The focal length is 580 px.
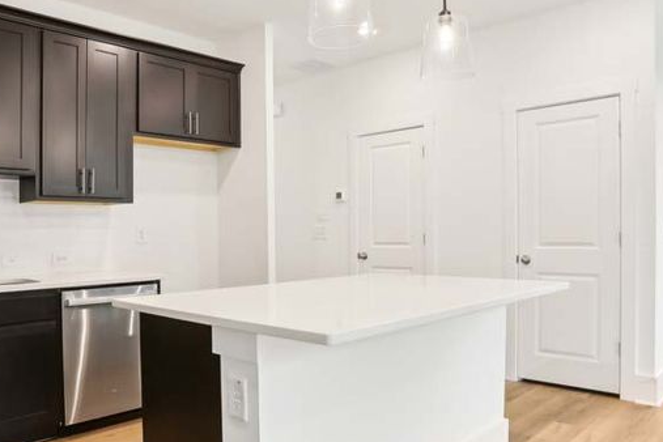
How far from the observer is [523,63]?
431 cm

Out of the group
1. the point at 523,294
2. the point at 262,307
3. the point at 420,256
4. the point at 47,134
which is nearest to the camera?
the point at 262,307

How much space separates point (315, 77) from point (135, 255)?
2.53m

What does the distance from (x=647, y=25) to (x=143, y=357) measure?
11.8ft

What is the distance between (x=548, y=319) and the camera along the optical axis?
13.8 ft

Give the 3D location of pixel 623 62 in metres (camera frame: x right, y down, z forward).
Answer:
(1.85, -1.01, 3.90)

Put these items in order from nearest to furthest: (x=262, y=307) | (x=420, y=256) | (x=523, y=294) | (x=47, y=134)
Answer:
1. (x=262, y=307)
2. (x=523, y=294)
3. (x=47, y=134)
4. (x=420, y=256)

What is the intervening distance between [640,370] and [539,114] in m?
1.82

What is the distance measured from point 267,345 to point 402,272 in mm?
3299

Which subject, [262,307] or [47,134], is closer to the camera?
[262,307]

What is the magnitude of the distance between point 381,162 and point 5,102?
9.60 feet

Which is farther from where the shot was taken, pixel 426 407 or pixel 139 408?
pixel 139 408

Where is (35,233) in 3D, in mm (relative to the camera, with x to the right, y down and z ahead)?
(-1888, 81, 3611)

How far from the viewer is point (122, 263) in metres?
4.07

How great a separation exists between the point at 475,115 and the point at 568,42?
78 cm

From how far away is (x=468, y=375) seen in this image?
8.83 ft

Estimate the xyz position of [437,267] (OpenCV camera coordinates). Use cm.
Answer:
(83, 38, 470)

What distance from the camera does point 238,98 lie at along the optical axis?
4483mm

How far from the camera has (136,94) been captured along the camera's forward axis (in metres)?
3.86

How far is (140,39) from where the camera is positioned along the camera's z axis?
12.8 feet

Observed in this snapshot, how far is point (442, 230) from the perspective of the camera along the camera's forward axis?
184 inches

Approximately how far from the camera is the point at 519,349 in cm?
437

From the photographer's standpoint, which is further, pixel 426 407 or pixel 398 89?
pixel 398 89
